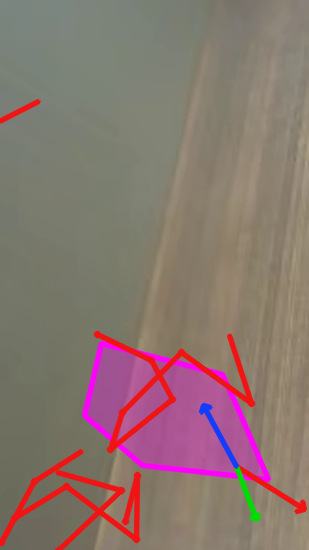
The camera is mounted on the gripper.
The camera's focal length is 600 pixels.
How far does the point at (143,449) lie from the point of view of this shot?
The depth is 54.4 cm.
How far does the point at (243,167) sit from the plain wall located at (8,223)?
About 22.8 cm apart.
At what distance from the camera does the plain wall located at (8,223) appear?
It's roughly 58.6 cm from the lens.
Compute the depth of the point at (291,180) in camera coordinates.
46.3 cm from the camera.
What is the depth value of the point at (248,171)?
I'd estimate 53.0 cm.
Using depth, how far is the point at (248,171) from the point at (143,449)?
Roughly 26.6 cm.
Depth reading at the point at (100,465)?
It's about 58.8 cm away.
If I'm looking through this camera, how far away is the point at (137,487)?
The camera is 52.9 cm from the point at (137,487).
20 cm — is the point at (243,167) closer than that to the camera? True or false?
false
